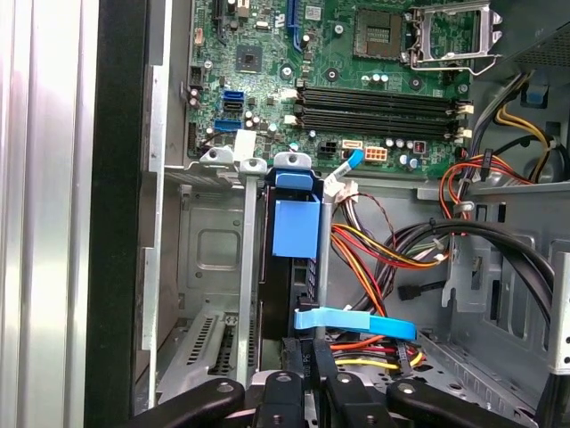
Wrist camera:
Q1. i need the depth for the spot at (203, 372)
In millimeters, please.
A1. 199 mm

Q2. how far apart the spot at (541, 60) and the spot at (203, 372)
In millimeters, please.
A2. 338 mm

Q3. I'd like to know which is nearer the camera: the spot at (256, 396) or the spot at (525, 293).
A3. The spot at (256, 396)

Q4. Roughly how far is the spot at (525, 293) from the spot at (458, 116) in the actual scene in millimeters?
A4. 159 mm

